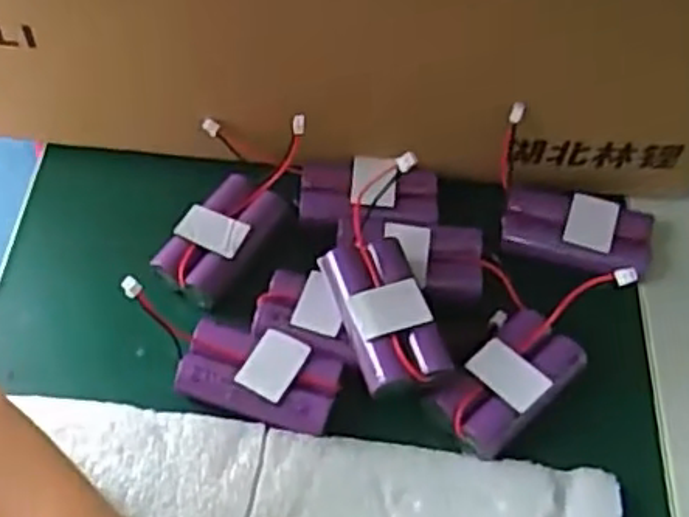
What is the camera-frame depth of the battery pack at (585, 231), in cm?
41.4
